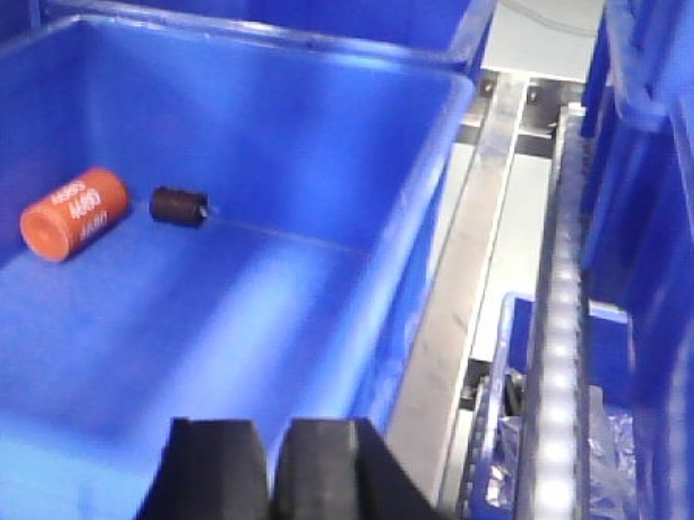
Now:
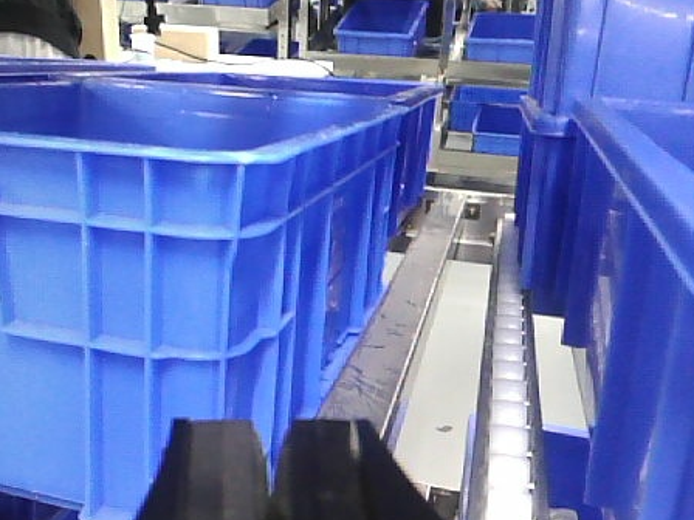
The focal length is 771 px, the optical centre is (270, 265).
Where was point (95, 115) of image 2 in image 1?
[103, 57]
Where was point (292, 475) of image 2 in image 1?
on the gripper
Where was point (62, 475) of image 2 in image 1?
out of view
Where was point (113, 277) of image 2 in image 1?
out of view
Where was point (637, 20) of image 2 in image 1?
out of view
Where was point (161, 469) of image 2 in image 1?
on the gripper
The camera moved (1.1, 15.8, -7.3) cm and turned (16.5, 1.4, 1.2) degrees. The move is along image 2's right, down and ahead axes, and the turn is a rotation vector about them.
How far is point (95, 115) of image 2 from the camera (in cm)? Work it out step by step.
Same point in image 1: (103, 57)
Lens distortion: small
With the camera's turn undone = (103, 57) rotated by (-16.5, -1.4, -1.2) degrees = (87, 287)
Shift in y = 287 - 115 = 172 px
Pixels from centre = 287 - 265 = 22 px
Depth = (focal length × move down - pixels from centre × move ahead) / shift = (771 × 15.8 - 22 × (-7.3)) / 172 = (12181.8 - (-160.6)) / 172 = 12342.4 / 172 = 71.8 cm
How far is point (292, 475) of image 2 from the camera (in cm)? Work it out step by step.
Same point in image 1: it moves with the camera, so can't triangulate
Depth ≈ 9.7 cm
